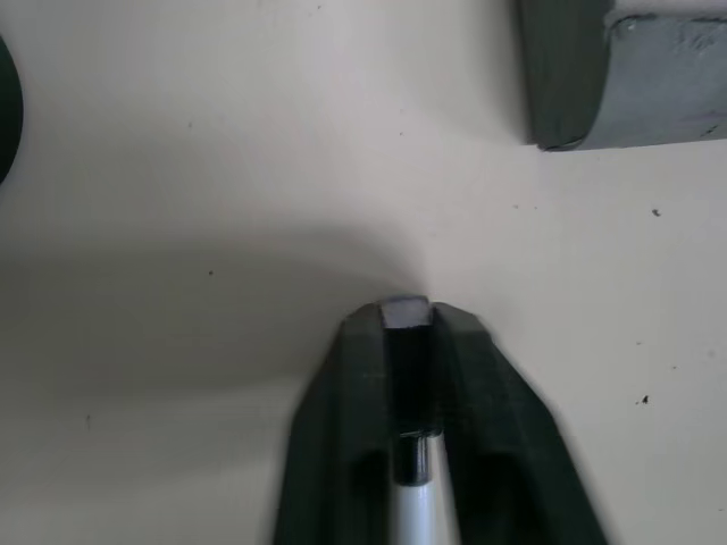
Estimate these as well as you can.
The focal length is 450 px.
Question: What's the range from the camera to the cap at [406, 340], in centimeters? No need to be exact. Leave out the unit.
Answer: 9

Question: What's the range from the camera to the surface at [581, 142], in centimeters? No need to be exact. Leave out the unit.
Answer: 9

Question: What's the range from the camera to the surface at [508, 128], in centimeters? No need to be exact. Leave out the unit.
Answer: 11

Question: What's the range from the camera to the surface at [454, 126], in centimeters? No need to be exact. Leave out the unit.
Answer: 11

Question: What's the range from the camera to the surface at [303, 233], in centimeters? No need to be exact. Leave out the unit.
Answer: 10

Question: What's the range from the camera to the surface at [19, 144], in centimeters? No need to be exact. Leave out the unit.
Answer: 9

